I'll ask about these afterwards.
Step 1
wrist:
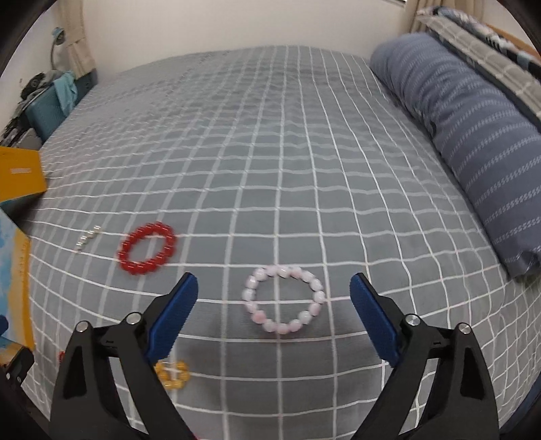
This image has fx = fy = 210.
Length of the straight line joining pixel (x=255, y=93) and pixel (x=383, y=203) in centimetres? 45.0 cm
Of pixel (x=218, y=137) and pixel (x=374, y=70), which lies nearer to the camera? Pixel (x=218, y=137)
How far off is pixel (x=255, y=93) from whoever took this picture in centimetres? 49.4 cm
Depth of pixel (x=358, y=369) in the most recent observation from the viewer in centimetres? 14.5 cm
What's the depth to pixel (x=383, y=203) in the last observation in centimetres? 26.2 cm
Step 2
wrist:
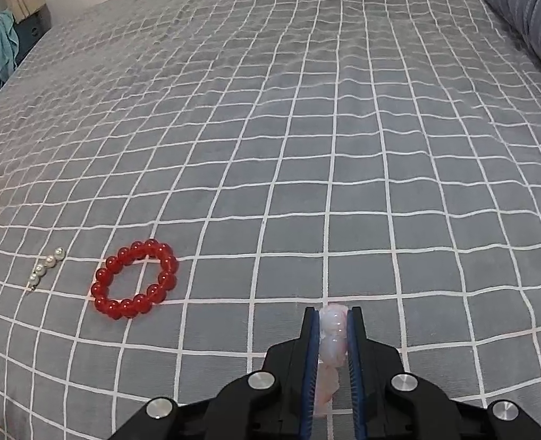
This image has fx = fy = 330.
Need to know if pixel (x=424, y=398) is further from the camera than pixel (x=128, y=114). No
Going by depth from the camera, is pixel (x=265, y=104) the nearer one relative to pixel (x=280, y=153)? No
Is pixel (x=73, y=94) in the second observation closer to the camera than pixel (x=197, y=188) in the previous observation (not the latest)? No
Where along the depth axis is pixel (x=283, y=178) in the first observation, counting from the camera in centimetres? 28.8 cm
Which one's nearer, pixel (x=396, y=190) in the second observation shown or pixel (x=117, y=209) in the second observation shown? Pixel (x=396, y=190) in the second observation shown
